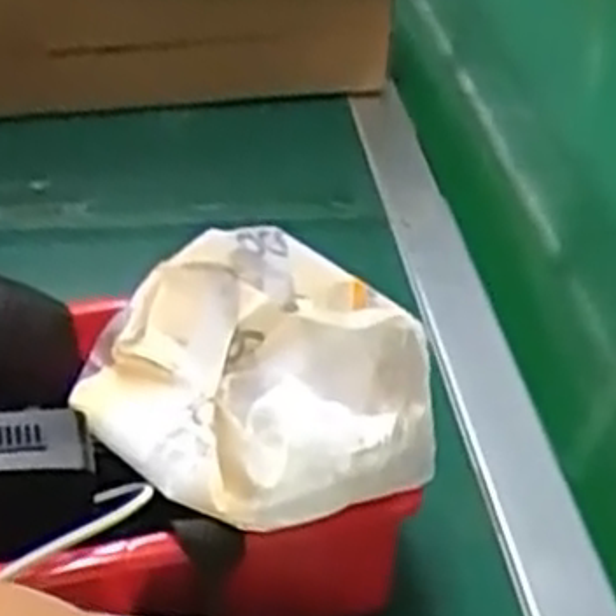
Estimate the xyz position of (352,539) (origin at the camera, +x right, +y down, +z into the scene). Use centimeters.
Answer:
(1.8, 9.2, 46.4)

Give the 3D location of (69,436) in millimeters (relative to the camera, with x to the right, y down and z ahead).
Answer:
(-93, 50, 462)

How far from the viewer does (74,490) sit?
448 millimetres

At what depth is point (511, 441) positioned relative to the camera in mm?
631

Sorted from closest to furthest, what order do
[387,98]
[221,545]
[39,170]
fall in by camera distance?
[221,545], [39,170], [387,98]

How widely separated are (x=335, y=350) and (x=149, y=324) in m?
0.13

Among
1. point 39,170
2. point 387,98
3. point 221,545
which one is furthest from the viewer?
point 387,98

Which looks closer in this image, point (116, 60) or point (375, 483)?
point (375, 483)

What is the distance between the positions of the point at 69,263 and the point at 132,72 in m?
0.20

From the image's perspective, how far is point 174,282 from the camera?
21.69 inches

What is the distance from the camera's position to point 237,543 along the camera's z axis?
436 mm

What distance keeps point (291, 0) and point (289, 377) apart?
52.1 cm

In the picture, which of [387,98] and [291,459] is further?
[387,98]

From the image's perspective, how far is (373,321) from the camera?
452 millimetres

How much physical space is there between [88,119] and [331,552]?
0.52 m

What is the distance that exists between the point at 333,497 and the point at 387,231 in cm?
36.3

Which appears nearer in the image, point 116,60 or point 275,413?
point 275,413

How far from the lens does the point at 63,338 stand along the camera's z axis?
21.71 inches

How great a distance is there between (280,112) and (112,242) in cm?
21.2

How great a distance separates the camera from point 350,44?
91.4cm

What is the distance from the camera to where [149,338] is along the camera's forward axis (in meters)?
0.54

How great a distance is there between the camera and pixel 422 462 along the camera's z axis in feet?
1.51

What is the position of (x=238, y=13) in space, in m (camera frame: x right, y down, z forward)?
(-0.050, -0.216, 0.908)
